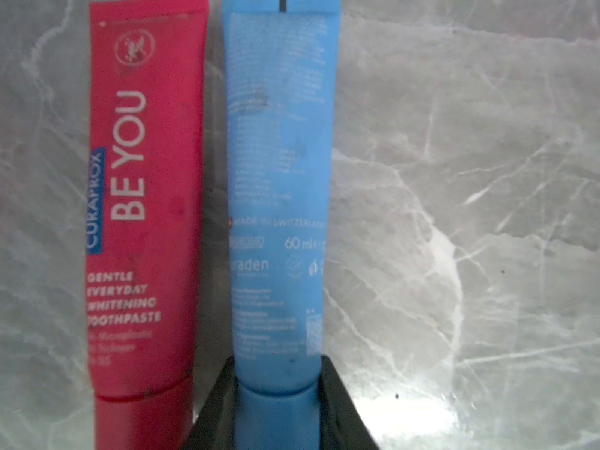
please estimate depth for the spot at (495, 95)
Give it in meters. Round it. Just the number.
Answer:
0.11
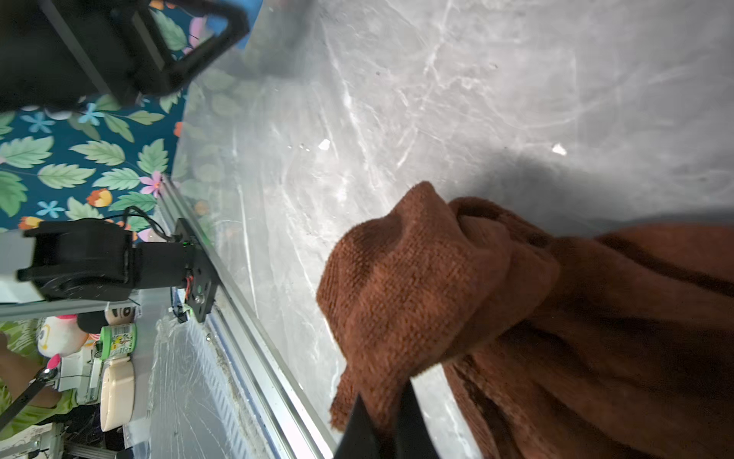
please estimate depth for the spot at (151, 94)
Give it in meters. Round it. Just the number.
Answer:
0.18
